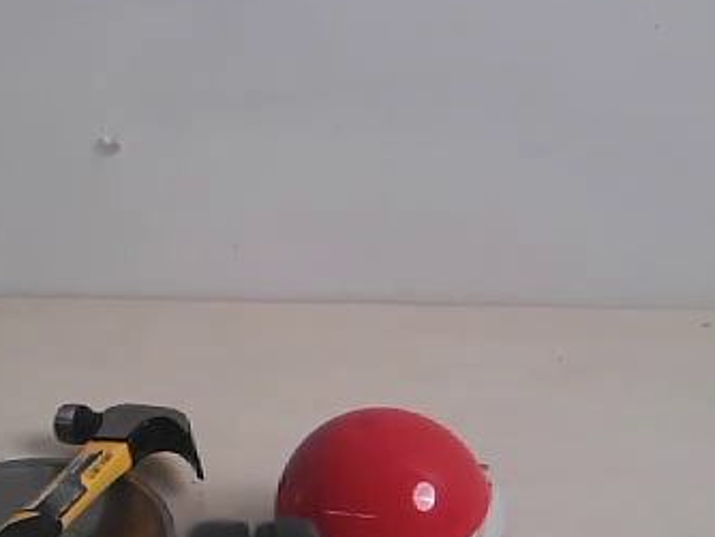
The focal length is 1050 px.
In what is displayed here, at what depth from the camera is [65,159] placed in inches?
30.69

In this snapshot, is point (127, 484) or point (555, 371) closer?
point (127, 484)

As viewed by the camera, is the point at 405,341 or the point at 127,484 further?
the point at 405,341

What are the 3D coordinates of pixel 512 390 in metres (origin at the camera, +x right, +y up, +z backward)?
(0.088, -0.070, -0.619)

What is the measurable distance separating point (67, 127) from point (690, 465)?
0.483 metres

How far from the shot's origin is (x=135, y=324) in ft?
2.504

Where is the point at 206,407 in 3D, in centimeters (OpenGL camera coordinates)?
(-9.2, -8.5, -63.4)

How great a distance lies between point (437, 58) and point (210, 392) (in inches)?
9.88

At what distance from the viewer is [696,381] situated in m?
0.611

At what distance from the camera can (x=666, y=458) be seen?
541mm

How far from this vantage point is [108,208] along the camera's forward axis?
78.9 centimetres

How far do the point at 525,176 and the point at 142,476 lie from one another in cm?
30.7

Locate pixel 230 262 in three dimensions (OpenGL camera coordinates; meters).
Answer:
(-0.095, 0.005, -0.780)

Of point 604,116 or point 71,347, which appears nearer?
point 604,116

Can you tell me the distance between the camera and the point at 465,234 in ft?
2.357

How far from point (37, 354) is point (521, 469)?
0.363 meters

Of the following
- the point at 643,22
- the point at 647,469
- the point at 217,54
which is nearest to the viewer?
the point at 647,469

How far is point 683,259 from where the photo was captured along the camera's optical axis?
68.7 centimetres

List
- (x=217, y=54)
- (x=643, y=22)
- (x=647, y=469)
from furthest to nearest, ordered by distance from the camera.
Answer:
(x=217, y=54) > (x=643, y=22) > (x=647, y=469)

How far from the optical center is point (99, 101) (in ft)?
2.457

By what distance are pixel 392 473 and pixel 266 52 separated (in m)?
0.363

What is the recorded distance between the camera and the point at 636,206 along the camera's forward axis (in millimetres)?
680

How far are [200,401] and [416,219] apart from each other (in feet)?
0.641
